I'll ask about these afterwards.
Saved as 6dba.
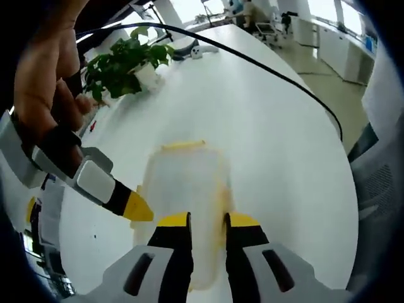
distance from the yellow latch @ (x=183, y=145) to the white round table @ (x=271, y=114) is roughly 19cm
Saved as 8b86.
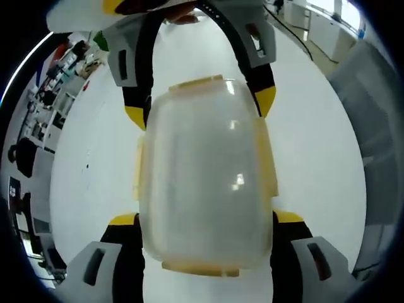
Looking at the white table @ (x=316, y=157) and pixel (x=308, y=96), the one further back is pixel (x=308, y=96).
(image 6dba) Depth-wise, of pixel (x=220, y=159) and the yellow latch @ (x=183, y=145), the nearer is pixel (x=220, y=159).
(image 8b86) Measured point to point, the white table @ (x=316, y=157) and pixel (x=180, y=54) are 39cm apart.
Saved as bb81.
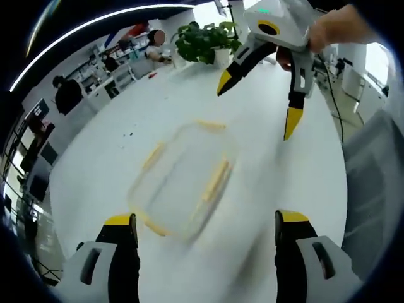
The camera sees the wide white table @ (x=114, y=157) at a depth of 32cm.
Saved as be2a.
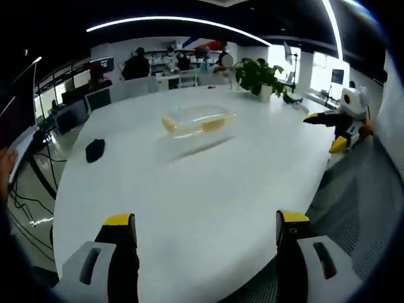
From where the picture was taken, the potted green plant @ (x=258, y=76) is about 67cm away.
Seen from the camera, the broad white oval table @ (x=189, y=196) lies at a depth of 22cm.
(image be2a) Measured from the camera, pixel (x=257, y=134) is 40cm away.
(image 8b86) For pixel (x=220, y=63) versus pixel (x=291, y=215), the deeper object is pixel (x=220, y=63).
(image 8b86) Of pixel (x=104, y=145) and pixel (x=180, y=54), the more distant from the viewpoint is pixel (x=180, y=54).
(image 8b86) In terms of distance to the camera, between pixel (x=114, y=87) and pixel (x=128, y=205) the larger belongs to pixel (x=114, y=87).
